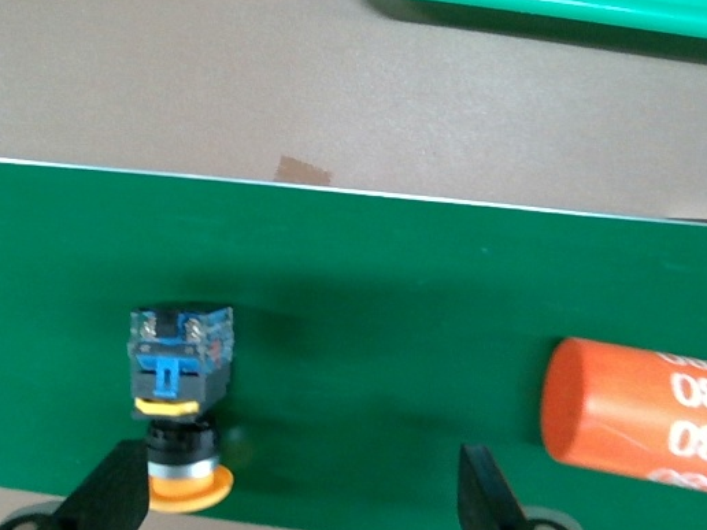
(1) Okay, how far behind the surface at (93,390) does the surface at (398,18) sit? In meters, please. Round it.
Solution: 0.04 meters.
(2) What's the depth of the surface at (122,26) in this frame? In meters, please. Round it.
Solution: 0.28 meters.
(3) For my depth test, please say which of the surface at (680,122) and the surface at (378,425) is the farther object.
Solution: The surface at (680,122).
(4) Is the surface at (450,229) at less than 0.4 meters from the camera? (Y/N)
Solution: Y.
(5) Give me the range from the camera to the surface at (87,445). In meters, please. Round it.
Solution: 0.23 meters.
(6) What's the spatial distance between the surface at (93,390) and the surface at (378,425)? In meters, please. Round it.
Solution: 0.13 meters.
